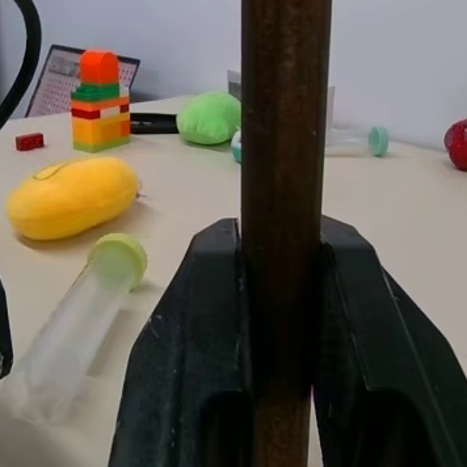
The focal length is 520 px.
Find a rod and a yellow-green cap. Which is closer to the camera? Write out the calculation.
Rod: pixel (289, 68), depth: about 7.1 cm
Yellow-green cap: pixel (127, 251), depth: about 31.8 cm
Comparison: 7.1 < 31.8
Closer: rod
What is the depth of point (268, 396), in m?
0.082
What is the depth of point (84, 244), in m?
0.393
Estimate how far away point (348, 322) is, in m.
0.065
